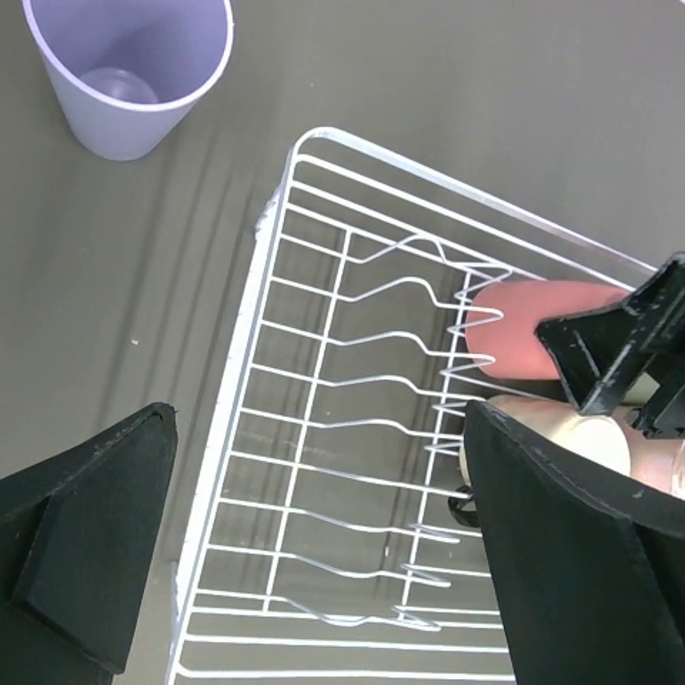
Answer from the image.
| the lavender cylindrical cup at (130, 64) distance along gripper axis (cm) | 27.5 |
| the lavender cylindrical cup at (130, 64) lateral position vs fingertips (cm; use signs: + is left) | +11.9 |
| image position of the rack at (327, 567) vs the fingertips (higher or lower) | lower |
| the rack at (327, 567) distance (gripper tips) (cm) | 29.6 |
